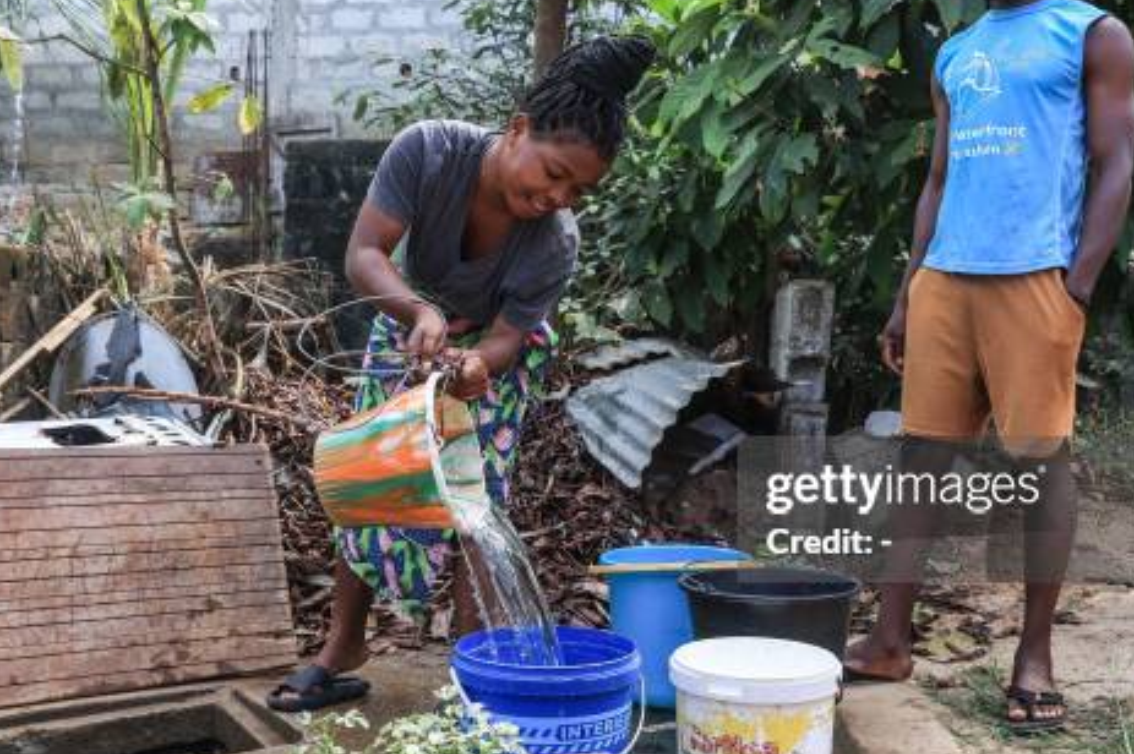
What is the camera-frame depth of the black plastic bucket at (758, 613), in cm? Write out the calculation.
Edges: (679, 584), (853, 609)
Real size across the view ≈ 39.2 cm
Apparent size = sqrt((853 - 679)^2 + (609 - 584)^2) = 176 px
Focal length ≈ 1280 px
Distance = focal length * real size / apparent size = 1280 * 39.2 / 176 = 285.1 cm
